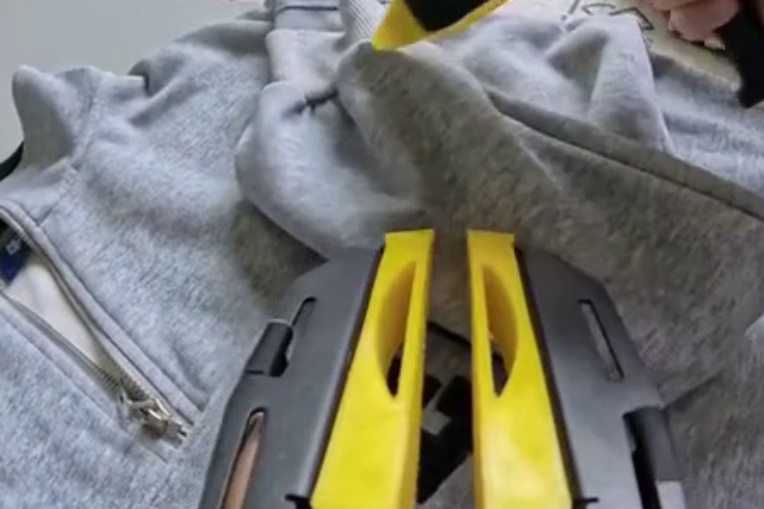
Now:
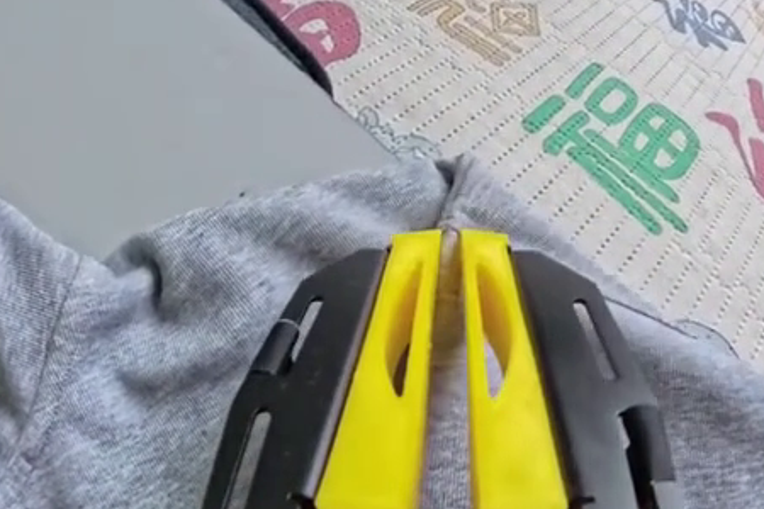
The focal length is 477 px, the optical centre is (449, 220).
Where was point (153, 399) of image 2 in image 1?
[149, 118]
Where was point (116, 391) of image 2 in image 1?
[128, 123]
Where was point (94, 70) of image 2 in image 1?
[89, 44]
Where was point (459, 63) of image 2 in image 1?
out of view
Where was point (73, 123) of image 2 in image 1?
[84, 65]
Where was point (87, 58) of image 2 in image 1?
[83, 42]
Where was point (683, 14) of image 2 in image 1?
out of view
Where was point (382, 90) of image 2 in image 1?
out of view
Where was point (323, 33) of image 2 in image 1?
out of view
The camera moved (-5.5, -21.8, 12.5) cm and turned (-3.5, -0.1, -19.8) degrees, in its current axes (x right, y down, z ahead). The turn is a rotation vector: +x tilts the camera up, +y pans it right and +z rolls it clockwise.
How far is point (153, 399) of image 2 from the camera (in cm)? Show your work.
Same point in image 1: (149, 118)
Lens distortion: too large to triangulate
Depth ≈ 15.2 cm
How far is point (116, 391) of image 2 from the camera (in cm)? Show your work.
Same point in image 1: (128, 123)
Lens distortion: too large to triangulate
Depth ≈ 14.9 cm
